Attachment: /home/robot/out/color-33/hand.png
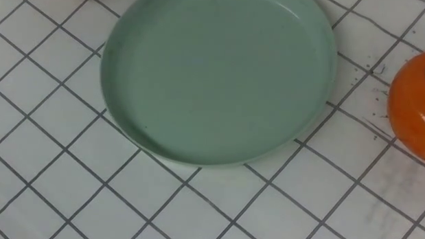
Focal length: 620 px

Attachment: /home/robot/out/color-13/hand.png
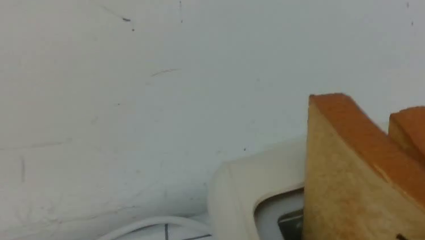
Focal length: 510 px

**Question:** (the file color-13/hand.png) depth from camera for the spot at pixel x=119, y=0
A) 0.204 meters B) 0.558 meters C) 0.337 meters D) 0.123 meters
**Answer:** C) 0.337 meters

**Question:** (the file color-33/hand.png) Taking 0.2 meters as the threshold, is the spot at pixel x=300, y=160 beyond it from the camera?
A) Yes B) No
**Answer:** A) Yes

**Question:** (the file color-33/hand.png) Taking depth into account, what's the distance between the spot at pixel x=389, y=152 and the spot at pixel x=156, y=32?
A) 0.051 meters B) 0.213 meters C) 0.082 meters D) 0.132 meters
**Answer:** B) 0.213 meters

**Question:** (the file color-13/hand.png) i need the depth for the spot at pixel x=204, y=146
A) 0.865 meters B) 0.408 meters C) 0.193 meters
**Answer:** B) 0.408 meters

